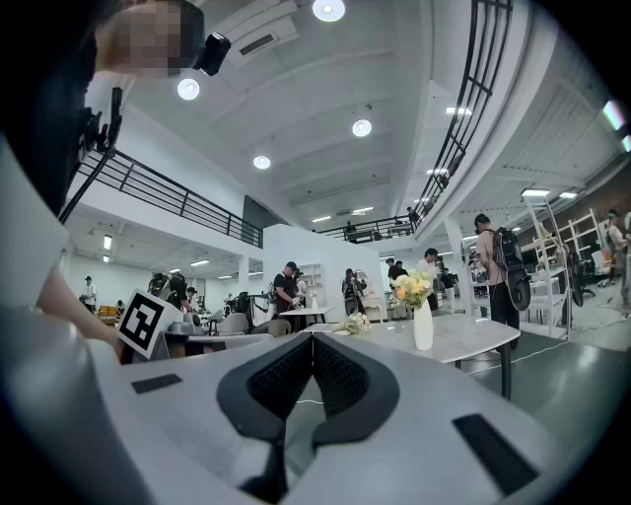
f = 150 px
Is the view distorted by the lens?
Yes, strong fisheye distortion
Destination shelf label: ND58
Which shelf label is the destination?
ND58
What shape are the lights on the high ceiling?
Round
distance camera point (301, 137)
I need it in meters. Round it. Number only.
3.7
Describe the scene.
A black-jawed gripper points into a large, bright indoor space with a high white ceiling and railed upper walkways. Several people stand or work around tables, some wearing backpack-like gear. A vase of flowers stands on a white table ahead, and a person leans in at the left.
please estimate depth for the vase seen at (423, 324)
I need it in meters. Round it. Number only.
0.5
